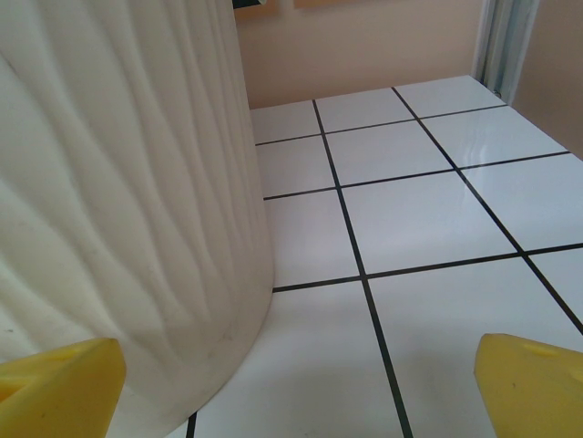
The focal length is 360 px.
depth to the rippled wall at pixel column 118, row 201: 4.1 inches
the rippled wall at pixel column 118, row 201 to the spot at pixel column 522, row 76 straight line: 18.3 inches
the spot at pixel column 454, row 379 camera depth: 6.8 inches
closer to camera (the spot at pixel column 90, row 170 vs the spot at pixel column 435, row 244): the spot at pixel column 90, row 170
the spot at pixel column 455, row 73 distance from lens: 18.2 inches
